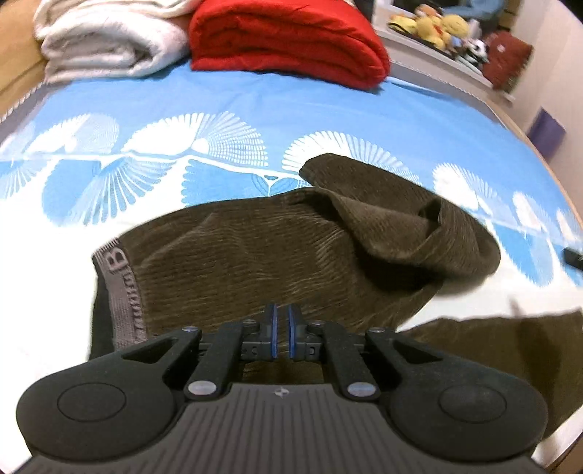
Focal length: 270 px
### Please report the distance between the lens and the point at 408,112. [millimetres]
645

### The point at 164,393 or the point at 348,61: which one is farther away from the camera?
point at 348,61

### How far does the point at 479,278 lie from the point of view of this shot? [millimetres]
356

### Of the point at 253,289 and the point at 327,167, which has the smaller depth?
point at 253,289

